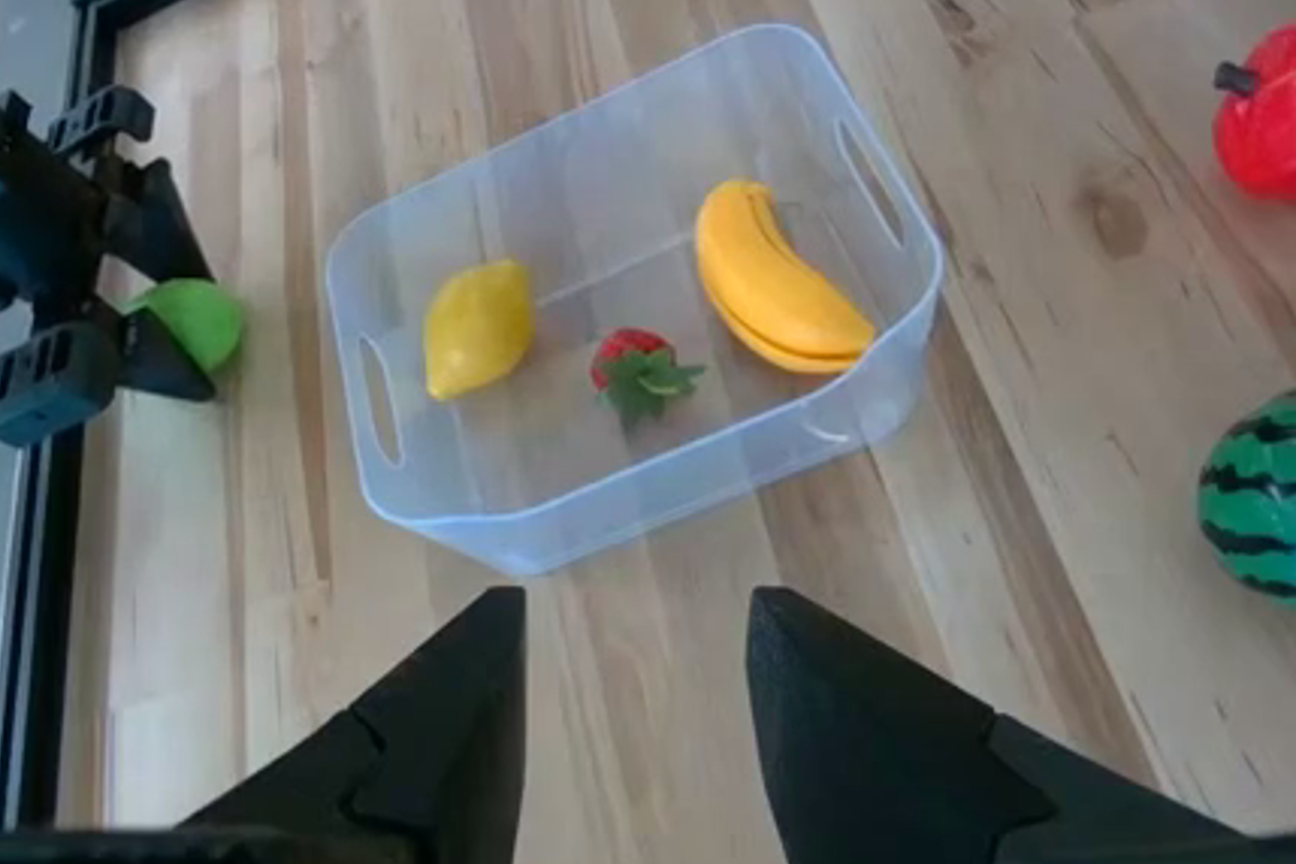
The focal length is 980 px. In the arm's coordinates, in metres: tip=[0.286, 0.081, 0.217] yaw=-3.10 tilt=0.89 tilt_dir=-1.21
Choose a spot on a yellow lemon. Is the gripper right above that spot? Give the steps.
Yellow lemon: pixel (475, 324)
Spot straight below the gripper: (874, 849)
Error right in the picture ≈ -0.125 m
Error up in the picture ≈ 0.202 m
Picture right, in the arm's axes = (cos(yaw), sin(yaw)) = (cos(-3.10), sin(-3.10)) = (-0.999, -0.042)
Picture up, in the arm's axes = (-sin(yaw), cos(yaw)) = (0.042, -0.999)
Move = error right × picture right + error up × picture up = -0.125 × (-0.999, -0.042) + 0.202 × (0.042, -0.999) = (0.133, -0.197) m
Goal = tip + move = (0.286, 0.081) + (0.133, -0.197) = (0.419, -0.116) m
Distance to move = √(0.133² + (-0.197)²) = 0.238 m
Lined up (within 0.02 m)? 0.238 ≥ 0.02, so no
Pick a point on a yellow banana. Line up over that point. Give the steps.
Yellow banana: pixel (771, 276)
Spot straight below the gripper: (874, 849)
Error right in the picture ≈ -0.004 m
Error up in the picture ≈ 0.185 m
Picture right, in the arm's axes = (cos(yaw), sin(yaw)) = (cos(-3.10), sin(-3.10)) = (-0.999, -0.042)
Picture up, in the arm's axes = (-sin(yaw), cos(yaw)) = (0.042, -0.999)
Move = error right × picture right + error up × picture up = -0.004 × (-0.999, -0.042) + 0.185 × (0.042, -0.999) = (0.012, -0.185) m
Goal = tip + move = (0.286, 0.081) + (0.012, -0.185) = (0.298, -0.104) m
Distance to move = √(0.012² + (-0.185)²) = 0.185 m
Lined up before the move (within 0.02 m)? 0.185 ≥ 0.02, so no
